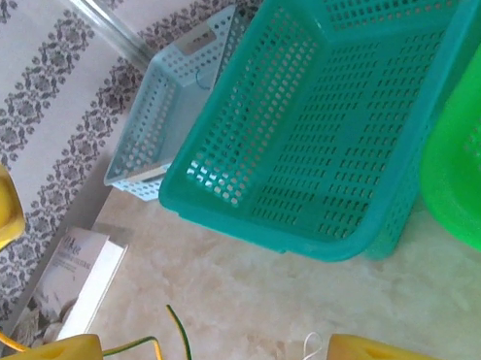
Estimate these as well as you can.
The approach depth from the fingertips to the teal basket at [297, 159] is about 36.9 cm.
The depth of the green basket at [472, 156] is 25.1 cm.
The sideways correction needed to align the end effector with the green basket at [472, 156] is 17.2 cm right.
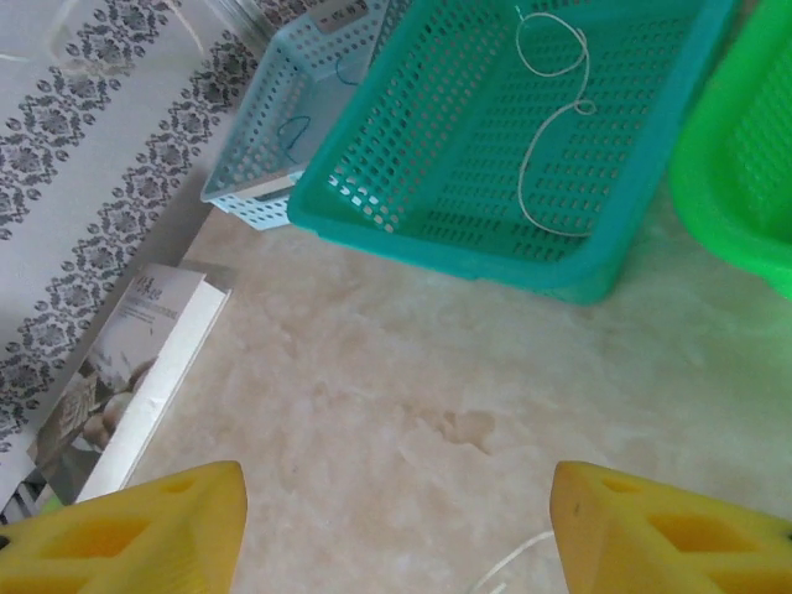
The approach depth from the fingertips to the teal basket at [411, 180] is about 38.1 cm.
The depth of the green basket at [733, 157] is 24.1 cm.
The sideways correction needed to align the end effector with the teal basket at [411, 180] is 1.5 cm right.
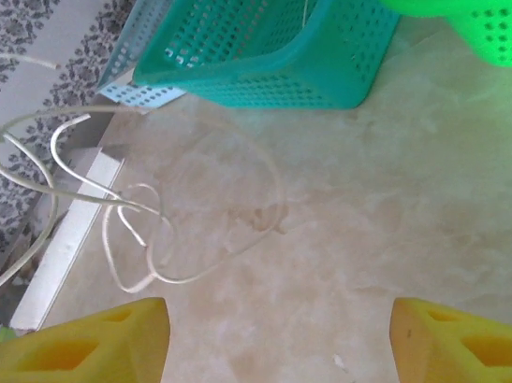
The approach depth from the fingertips to the teal basket at [231, 43] is about 39.7 cm.
The depth of the green basket at [509, 1] is 14.7 cm.
The sideways correction needed to align the end effector with the green basket at [509, 1] is 9.3 cm right.
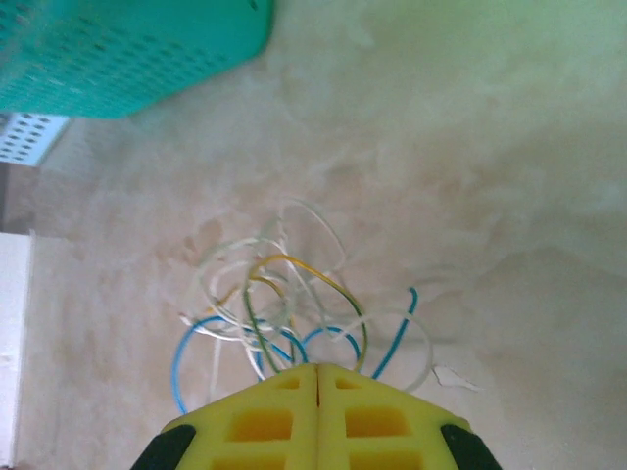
The approach depth from the fingertips to the teal basket at [79, 58] is about 14.0 cm.
The sideways correction needed to align the end effector with the teal basket at [79, 58] is 11.5 cm left.
